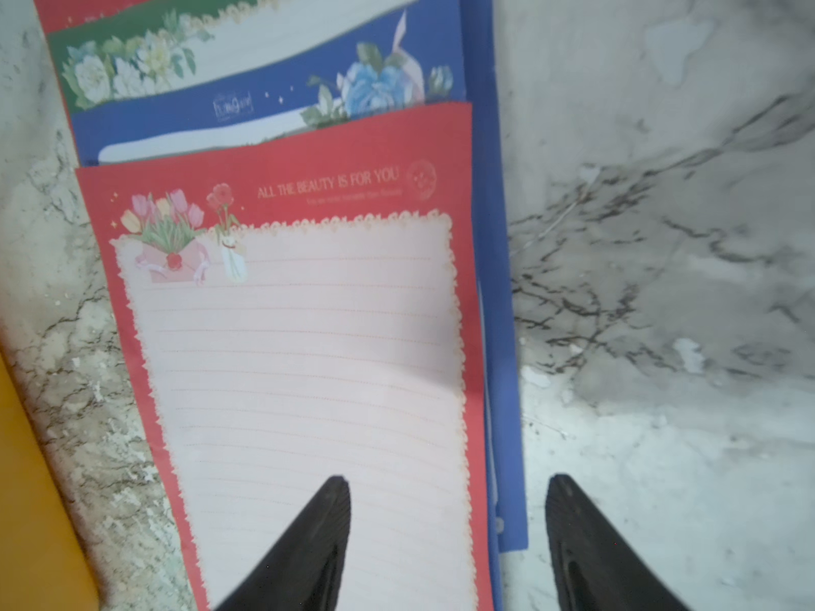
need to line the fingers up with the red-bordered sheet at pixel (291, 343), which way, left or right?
Left
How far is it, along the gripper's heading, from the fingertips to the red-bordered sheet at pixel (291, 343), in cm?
5.6 cm
